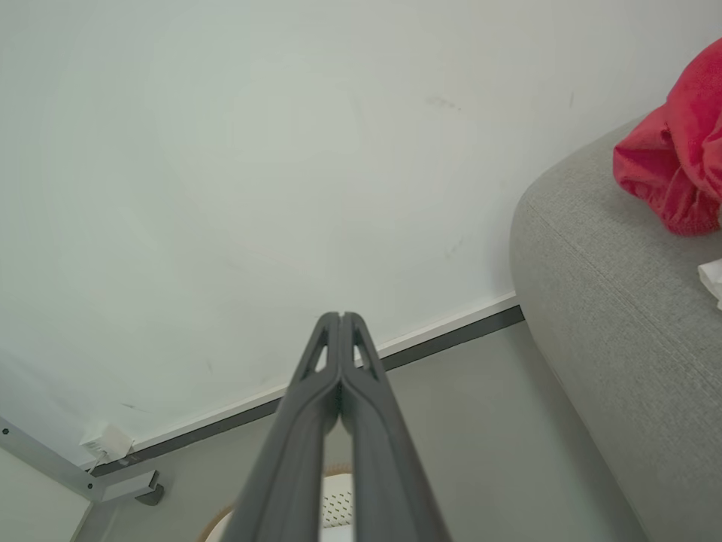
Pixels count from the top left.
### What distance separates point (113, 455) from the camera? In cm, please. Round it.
87

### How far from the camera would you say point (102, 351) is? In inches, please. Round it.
30

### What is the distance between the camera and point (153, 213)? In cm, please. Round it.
60

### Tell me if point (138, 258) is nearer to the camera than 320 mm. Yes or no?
no

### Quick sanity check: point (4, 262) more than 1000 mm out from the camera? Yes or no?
no

